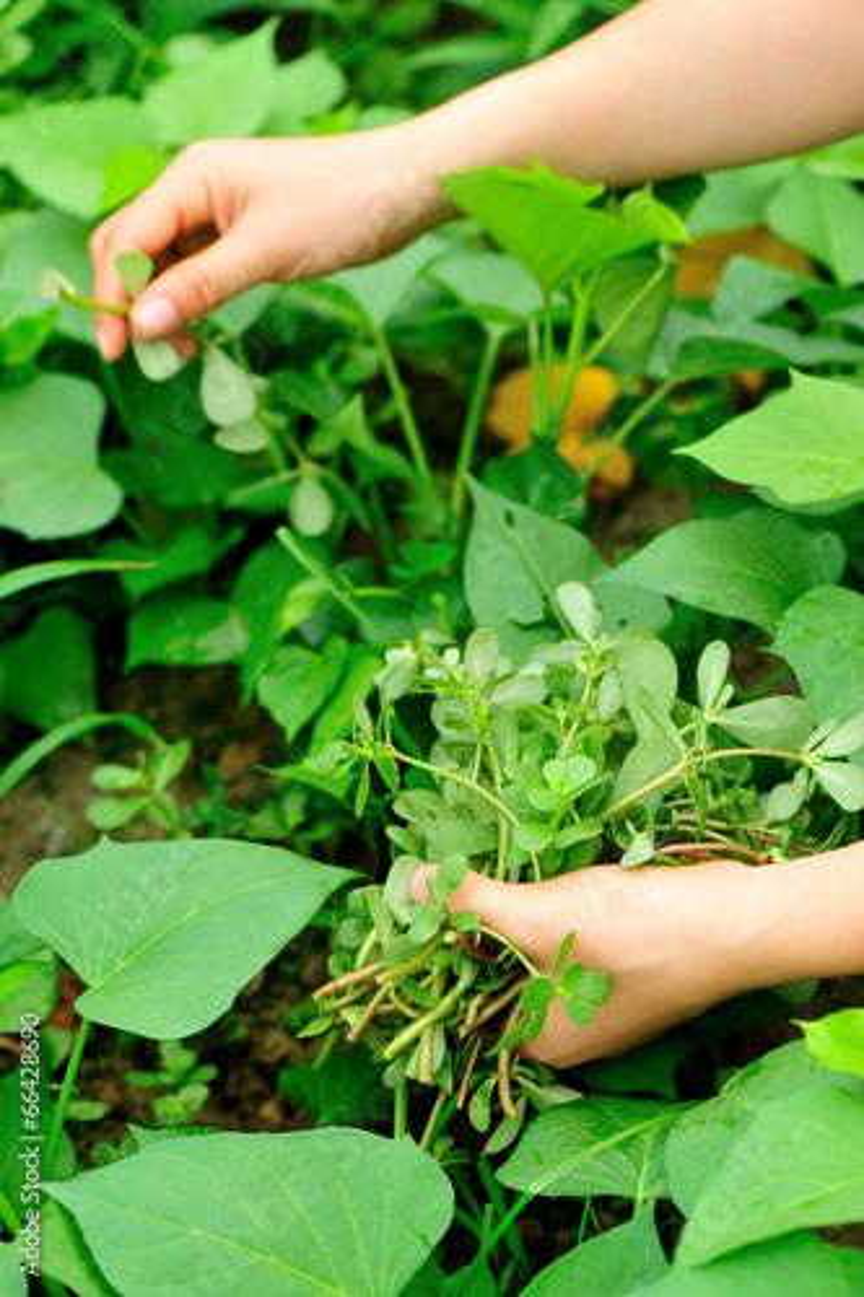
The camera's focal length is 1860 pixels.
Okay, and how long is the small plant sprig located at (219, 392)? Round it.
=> 16 cm
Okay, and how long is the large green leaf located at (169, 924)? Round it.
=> 12 cm
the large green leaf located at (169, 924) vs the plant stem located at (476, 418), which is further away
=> The plant stem
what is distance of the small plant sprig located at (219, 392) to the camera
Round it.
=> 80 cm
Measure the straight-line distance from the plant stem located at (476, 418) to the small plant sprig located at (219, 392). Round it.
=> 14 cm
